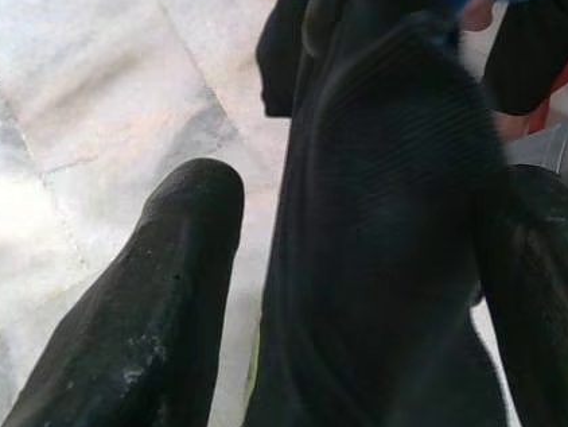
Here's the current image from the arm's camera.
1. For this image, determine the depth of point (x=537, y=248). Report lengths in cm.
Roughly 7 cm.
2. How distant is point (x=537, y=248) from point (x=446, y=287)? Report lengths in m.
Roughly 0.03 m.
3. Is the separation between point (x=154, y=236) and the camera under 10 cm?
Yes.
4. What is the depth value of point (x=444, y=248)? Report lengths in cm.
Roughly 10 cm.
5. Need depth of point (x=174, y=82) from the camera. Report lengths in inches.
Roughly 37 in.
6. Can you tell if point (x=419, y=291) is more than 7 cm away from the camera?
Yes.
